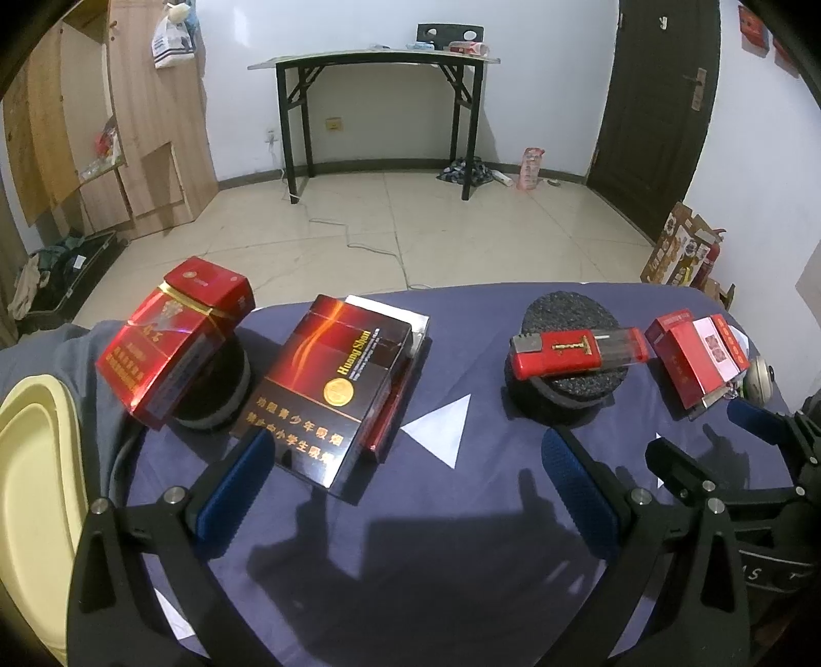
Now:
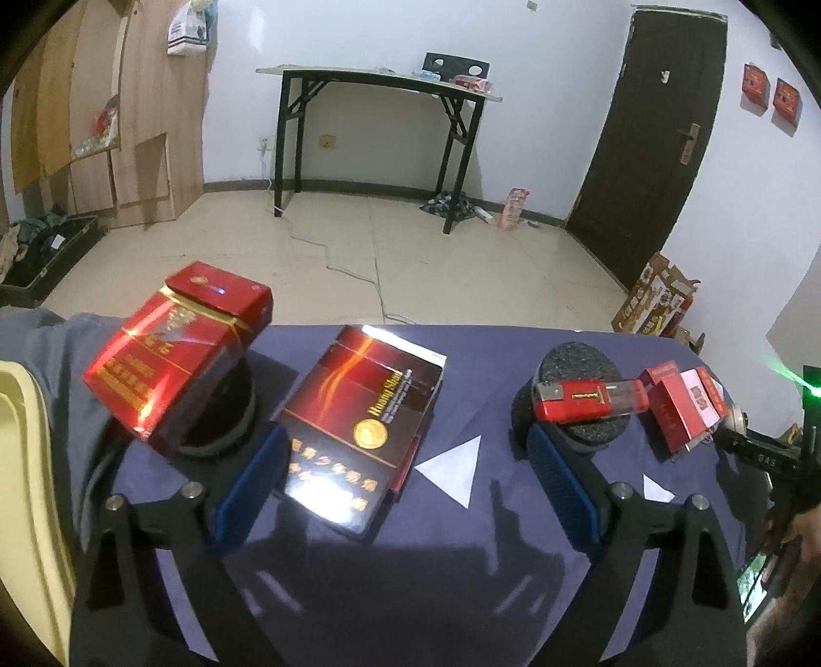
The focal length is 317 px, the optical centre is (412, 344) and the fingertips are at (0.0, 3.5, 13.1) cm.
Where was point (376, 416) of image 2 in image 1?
[344, 375]
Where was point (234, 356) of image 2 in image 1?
[215, 340]
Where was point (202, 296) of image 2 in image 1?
[189, 290]
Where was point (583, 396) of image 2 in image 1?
[566, 347]
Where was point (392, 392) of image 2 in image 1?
[360, 351]
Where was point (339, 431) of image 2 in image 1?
[310, 391]
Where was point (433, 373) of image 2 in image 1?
[401, 329]
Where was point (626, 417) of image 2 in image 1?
[623, 369]
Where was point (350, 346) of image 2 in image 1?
[322, 313]
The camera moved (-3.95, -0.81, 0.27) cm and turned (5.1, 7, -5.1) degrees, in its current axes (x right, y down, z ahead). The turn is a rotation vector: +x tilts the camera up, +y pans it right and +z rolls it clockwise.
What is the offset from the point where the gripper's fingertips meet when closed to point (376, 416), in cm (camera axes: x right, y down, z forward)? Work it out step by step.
In image 1: (344, 375)
Lens distortion: small
Without the rotation = (344, 375) rotated by (-5.1, -7, 5.1) degrees = (297, 397)
Parallax in x = 297 - 376 = -79 px
Pixels from centre = 297 - 412 = -115 px
Depth = (focal length * move right - pixels from centre * move ahead) / parallax = (317 * (-3.95) - (-115) * 0.27) / (-79) = (-1252.15 - (-31.05)) / (-79) = -1221.1 / (-79) = 15.5 cm
Right of the camera = (x - centre x) * depth / focal length = (376 - 412) * 15.5 / 317 = -1.8 cm
Down from the camera = (y - centre y) * depth / focal length = (416 - 344) * 15.5 / 317 = 3.5 cm
From the fingertips = (right, down, depth) - fingertips = (-1.8, 3.5, 15.5) - (0.0, 3.5, 13.1) = (-1.8, 0.0, 2.4) cm
Would closing now pinch that exact spot? no
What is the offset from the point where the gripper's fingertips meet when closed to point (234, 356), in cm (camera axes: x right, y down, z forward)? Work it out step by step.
In image 1: (215, 340)
Lens distortion: too large to triangulate
Depth by eye: about 14.1 cm
Right of the camera: about -8.9 cm
Down from the camera: about 0.6 cm
From the fingertips = (right, down, depth) - fingertips = (-8.9, 0.6, 14.1) - (0.0, 3.5, 13.1) = (-8.9, -2.9, 1.0) cm
Would closing now pinch that exact spot? no
